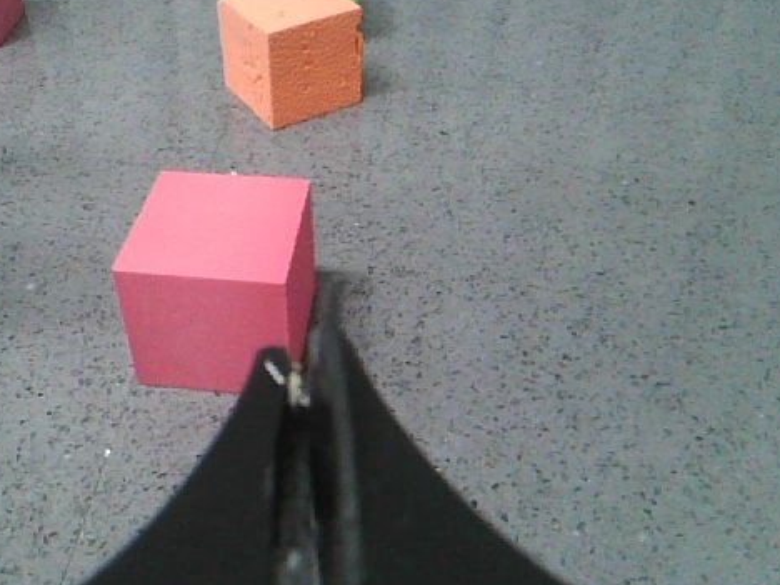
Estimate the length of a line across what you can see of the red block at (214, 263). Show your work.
Actual size ≈ 8.2 cm
Opposite edges: (208, 388), (219, 175)
Size in the image = √((219 - 208)² + (388 - 175)²) = 213 px
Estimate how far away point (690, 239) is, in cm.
37.2
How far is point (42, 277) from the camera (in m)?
0.372
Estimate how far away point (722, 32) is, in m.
0.533
